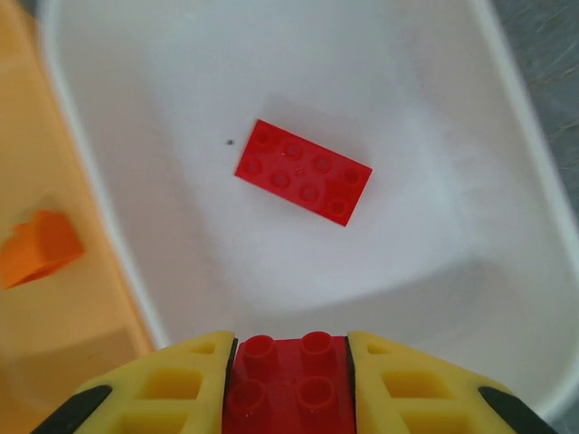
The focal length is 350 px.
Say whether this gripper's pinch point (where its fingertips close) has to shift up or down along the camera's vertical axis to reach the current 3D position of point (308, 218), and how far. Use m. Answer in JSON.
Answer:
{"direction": "up", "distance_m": 0.033}

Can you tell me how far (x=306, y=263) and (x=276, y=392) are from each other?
0.129 metres

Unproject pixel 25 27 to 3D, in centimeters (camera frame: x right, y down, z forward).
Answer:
(-11.6, -8.1, 15.2)

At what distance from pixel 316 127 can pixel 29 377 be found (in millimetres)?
244

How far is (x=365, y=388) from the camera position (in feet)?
0.205

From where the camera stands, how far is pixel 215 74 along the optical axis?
0.198m

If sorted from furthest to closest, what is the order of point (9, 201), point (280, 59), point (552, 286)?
point (9, 201)
point (280, 59)
point (552, 286)

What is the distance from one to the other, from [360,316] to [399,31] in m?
0.154

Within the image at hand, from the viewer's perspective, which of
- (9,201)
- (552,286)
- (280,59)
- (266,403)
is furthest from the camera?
(9,201)

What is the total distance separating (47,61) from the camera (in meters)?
0.146

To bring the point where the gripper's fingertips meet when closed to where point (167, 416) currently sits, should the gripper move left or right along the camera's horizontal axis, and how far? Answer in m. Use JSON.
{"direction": "left", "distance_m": 0.021}

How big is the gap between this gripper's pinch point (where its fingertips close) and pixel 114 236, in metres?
0.094

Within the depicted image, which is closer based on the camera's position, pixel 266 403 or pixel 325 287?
pixel 266 403

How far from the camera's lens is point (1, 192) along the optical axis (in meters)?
0.225

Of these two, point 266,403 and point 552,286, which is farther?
point 552,286

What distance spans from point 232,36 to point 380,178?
0.113 metres

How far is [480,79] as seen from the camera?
0.595 feet

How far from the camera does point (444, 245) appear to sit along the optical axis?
0.611 feet

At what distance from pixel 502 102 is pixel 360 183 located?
0.283 ft

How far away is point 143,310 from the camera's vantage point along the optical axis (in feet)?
0.476

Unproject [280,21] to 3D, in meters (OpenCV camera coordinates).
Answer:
(-0.007, -0.105, 0.191)

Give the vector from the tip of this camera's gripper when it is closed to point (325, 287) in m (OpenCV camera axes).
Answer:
(0.018, 0.006, 0.105)

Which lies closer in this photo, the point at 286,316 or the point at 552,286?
the point at 552,286

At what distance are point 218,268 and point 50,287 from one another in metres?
0.117

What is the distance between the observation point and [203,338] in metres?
0.082

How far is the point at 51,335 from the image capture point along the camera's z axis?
227 millimetres

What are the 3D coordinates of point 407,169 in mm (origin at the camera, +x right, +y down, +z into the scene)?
(60, -24, 186)
